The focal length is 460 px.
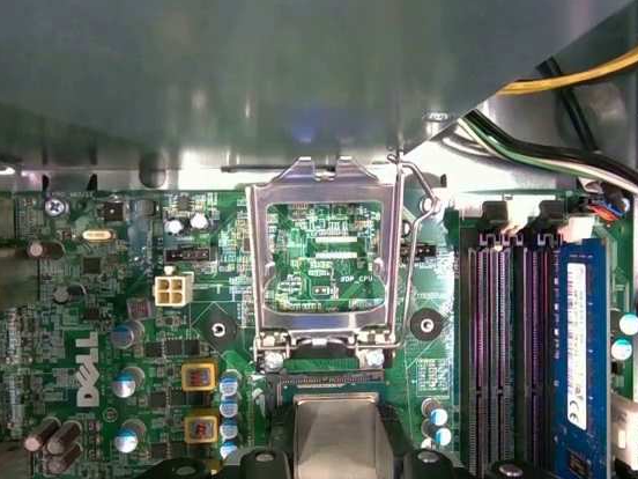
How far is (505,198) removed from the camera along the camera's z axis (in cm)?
17.0

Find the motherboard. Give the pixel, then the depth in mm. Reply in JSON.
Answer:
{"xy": [93, 308], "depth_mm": 159}

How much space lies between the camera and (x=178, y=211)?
0.16 metres

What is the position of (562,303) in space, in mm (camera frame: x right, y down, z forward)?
(84, 22, 158)

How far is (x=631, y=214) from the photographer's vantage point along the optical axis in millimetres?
175

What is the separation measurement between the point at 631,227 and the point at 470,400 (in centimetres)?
9.0

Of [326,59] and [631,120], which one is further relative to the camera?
[631,120]

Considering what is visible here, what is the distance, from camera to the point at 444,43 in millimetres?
62

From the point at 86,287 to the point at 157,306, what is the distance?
26 mm

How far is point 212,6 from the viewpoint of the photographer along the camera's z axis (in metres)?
0.05

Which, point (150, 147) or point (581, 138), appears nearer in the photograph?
point (150, 147)

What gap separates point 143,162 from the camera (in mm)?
151

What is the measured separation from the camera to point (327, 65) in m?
0.07

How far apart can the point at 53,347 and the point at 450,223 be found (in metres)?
0.15

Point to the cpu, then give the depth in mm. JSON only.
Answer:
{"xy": [339, 430], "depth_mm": 155}

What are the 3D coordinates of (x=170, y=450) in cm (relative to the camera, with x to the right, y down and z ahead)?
(-5.3, 7.5, 16.1)

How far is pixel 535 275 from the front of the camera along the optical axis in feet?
0.54

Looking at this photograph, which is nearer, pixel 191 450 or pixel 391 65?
pixel 391 65

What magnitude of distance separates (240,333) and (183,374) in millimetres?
24
